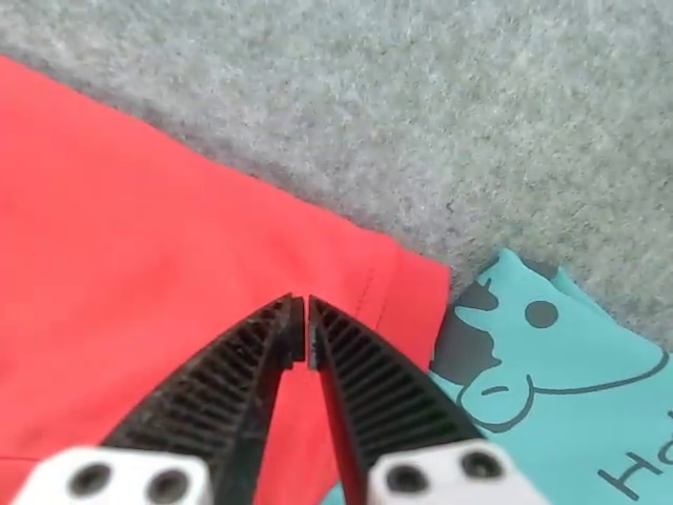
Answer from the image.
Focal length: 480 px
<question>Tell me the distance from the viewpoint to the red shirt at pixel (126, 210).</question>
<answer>144 mm</answer>
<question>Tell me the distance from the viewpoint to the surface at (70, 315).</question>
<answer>147 mm</answer>
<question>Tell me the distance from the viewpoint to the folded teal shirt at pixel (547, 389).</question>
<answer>166 mm</answer>
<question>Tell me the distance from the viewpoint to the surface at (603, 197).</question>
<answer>163 mm</answer>
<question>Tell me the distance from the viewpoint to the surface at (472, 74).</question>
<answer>148 mm</answer>
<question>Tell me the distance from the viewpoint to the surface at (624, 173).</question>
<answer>161 mm</answer>
